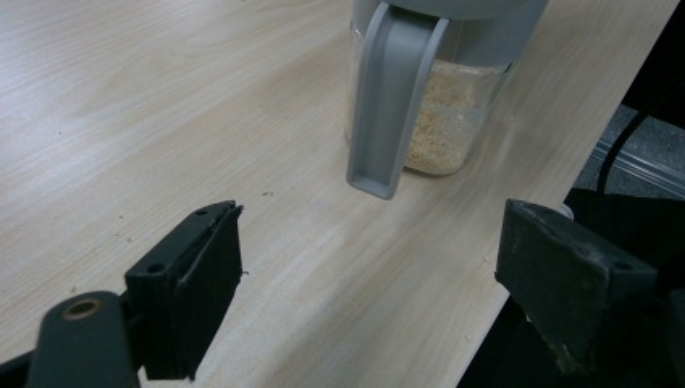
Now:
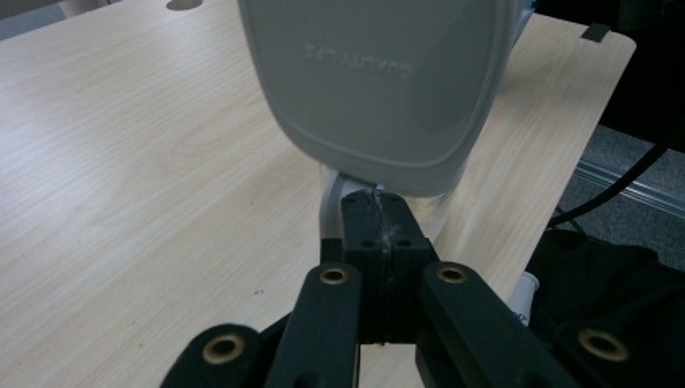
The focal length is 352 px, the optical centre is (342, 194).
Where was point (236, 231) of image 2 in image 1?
[243, 132]
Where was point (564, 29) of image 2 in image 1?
out of view
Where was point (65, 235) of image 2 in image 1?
[44, 124]
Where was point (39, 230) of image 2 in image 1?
[13, 118]
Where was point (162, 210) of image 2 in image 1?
[158, 107]
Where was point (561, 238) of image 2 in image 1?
[584, 194]
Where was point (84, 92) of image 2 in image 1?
out of view
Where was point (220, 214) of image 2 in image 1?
[225, 114]
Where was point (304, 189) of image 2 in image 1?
[321, 96]
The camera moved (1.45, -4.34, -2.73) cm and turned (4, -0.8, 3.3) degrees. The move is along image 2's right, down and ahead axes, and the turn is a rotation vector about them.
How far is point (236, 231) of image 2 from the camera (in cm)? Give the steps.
Match in image 1: (243, 132)
Lens distortion: small
Without the rotation = (243, 132) rotated by (-4, 0.8, -3.3) degrees = (247, 163)
Shift in y = 163 − 231 = -68 px
Pixels from centre = 163 − 194 = -31 px
Depth = (focal length × move down − pixels from centre × move ahead) / shift = (352 × (-4.34) − (-31) × (-2.73)) / (-68) = (-1527.68 − 84.63) / (-68) = -1612.31 / (-68) = 23.7 cm
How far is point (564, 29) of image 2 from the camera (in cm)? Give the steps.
Match in image 1: out of view, so can't triangulate
Depth by eye ≈ 42.2 cm
